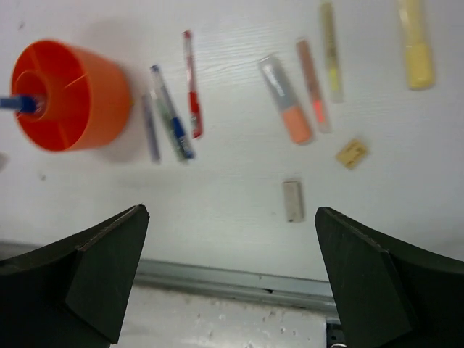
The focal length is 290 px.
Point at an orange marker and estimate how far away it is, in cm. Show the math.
Position in the image: (295, 121)
Edges: (265, 57), (305, 142)
Apparent size = √((305 − 265)² + (142 − 57)²) = 94 px
Actual size ≈ 12.2 cm
Distance = focal length × actual size ÷ apparent size = 290 × 12.2 ÷ 94 = 37.6 cm
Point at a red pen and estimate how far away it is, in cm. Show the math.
Position in the image: (197, 122)
Edges: (187, 30), (198, 137)
Apparent size = √((198 − 187)² + (137 − 30)²) = 108 px
Actual size ≈ 15.0 cm
Distance = focal length × actual size ÷ apparent size = 290 × 15.0 ÷ 108 = 40.3 cm
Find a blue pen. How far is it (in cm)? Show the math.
Position in the image: (179, 133)
Edges: (152, 66), (190, 158)
Apparent size = √((190 − 152)² + (158 − 66)²) = 100 px
Actual size ≈ 14.8 cm
Distance = focal length × actual size ÷ apparent size = 290 × 14.8 ÷ 100 = 42.9 cm
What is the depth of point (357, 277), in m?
0.100
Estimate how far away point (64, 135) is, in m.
0.384
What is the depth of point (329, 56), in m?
0.340
